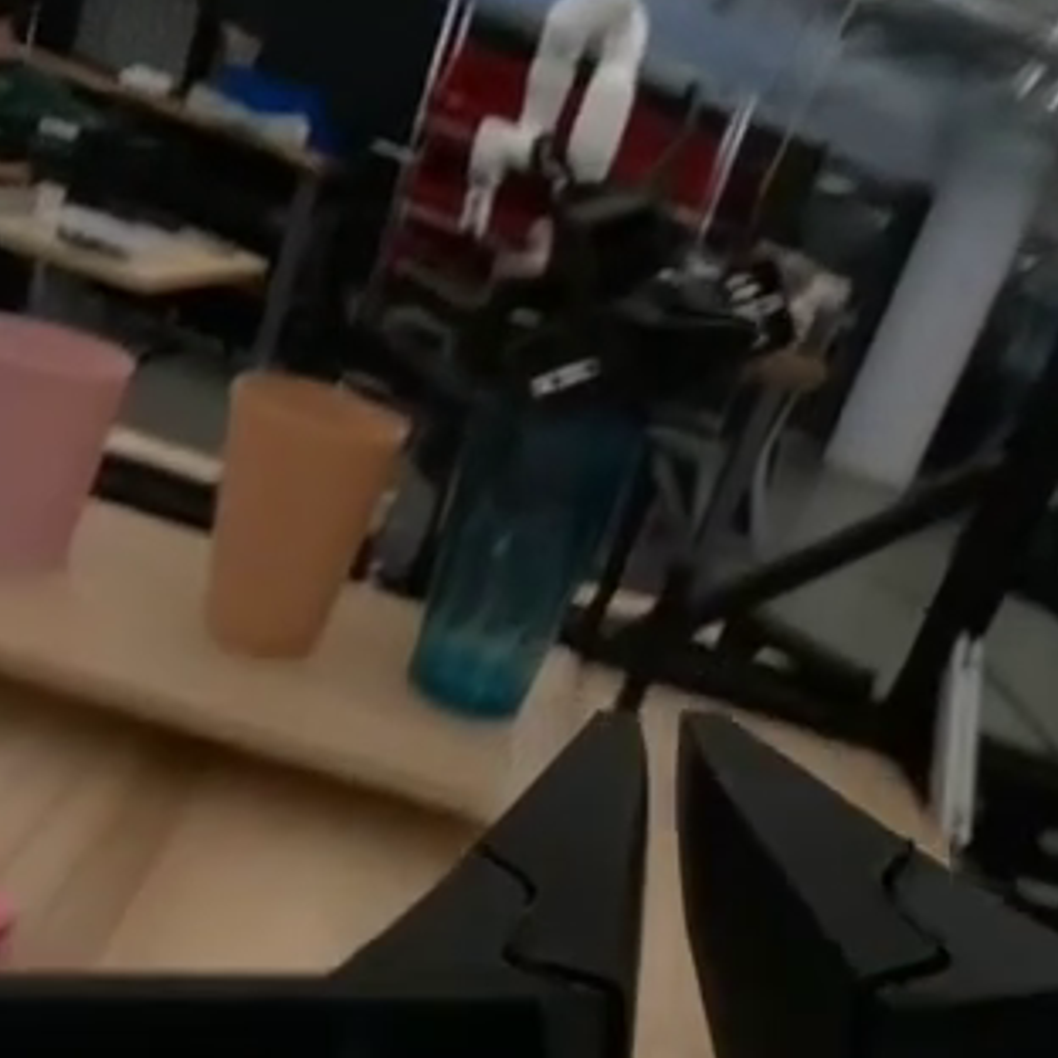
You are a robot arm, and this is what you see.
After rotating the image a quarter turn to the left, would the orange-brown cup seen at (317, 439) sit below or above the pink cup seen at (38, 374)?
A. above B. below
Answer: A.
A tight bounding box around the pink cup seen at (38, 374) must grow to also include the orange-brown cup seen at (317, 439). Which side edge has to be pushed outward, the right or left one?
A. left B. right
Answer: B.
